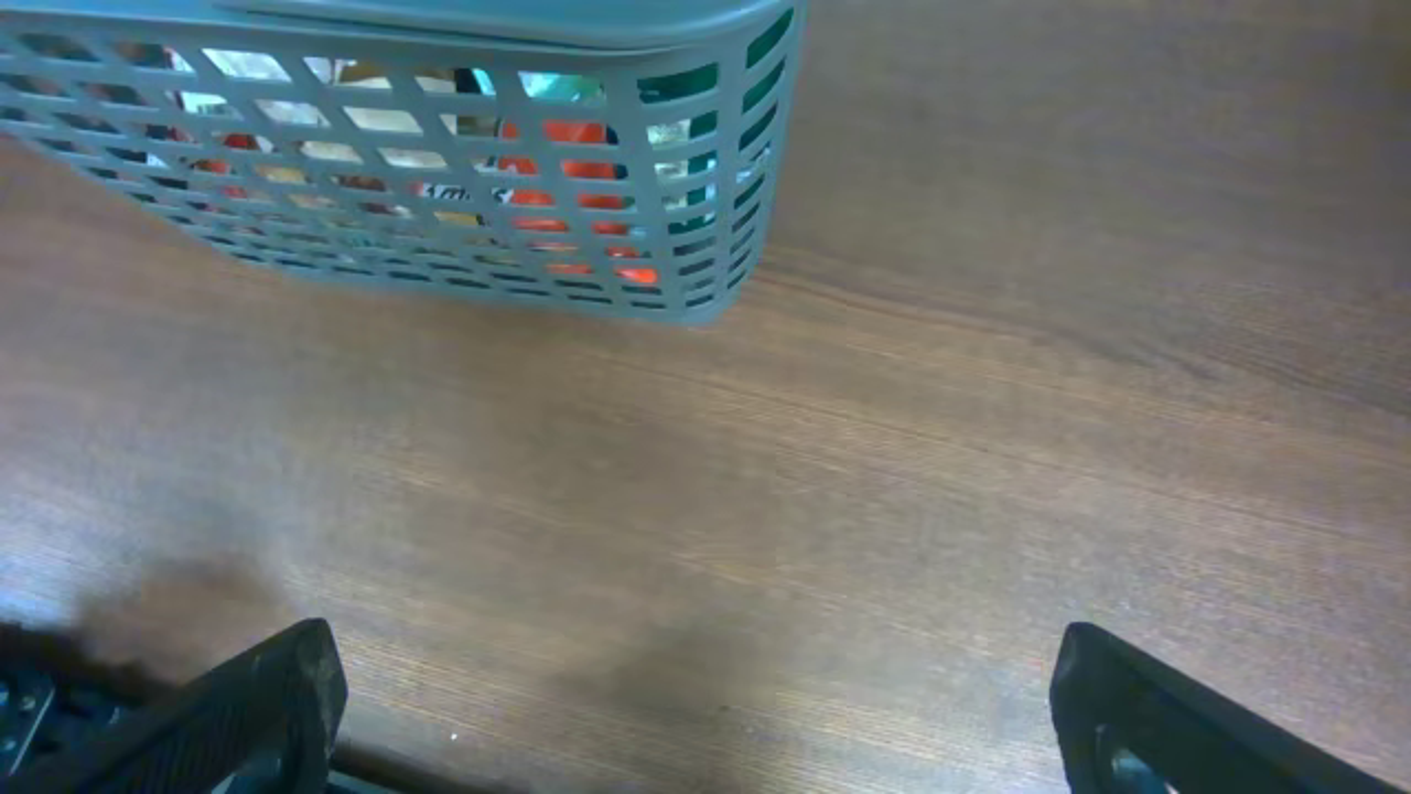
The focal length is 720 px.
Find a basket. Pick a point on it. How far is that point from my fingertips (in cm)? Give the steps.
Where the fingertips would meet: pixel (697, 657), depth ~ 9.5 cm
Basket: pixel (488, 151), depth ~ 25.9 cm
Forward = object depth - fingertip depth = 25.9 - 9.5 = 16.4 cm
Right of the fingertips ~ -7.6 cm
Down from the fingertips ~ -12.3 cm
Total distance = sqrt(forward**2 + right**2 + down**2) = sqrt(16.4**2 + (-7.6)**2 + (-12.3)**2) = 21.9 cm
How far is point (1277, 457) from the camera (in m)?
0.392
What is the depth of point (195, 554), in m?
0.425
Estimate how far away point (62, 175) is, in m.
0.532
